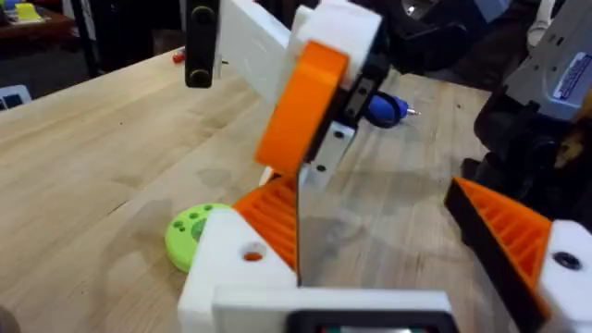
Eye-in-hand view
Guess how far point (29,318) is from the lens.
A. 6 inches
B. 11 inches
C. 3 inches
B. 11 inches
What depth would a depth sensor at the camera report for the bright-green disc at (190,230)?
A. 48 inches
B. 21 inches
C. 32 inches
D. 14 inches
D. 14 inches
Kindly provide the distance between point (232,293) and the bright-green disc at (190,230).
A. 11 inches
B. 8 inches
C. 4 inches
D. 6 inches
A. 11 inches
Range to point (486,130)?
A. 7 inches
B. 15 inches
B. 15 inches
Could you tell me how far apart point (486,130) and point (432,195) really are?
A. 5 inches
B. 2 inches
A. 5 inches
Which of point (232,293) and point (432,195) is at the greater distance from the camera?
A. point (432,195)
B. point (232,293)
A. point (432,195)
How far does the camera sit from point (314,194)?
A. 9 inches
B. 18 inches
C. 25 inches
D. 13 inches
B. 18 inches
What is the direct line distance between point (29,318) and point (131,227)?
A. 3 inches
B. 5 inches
B. 5 inches
